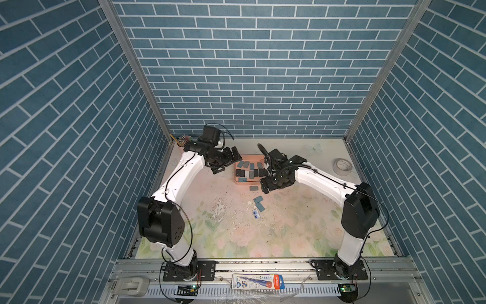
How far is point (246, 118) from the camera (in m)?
1.153
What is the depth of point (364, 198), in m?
0.523
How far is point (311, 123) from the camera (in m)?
1.185
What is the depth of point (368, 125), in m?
1.072
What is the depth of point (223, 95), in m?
1.029
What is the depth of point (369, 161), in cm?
105.7
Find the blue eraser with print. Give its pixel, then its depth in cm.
(257, 200), 95.5 cm
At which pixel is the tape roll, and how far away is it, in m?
(343, 164), 1.106 m
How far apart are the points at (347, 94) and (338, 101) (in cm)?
5.8
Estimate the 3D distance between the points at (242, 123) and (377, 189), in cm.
84.9
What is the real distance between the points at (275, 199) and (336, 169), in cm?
39.9
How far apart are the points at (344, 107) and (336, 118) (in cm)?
8.6
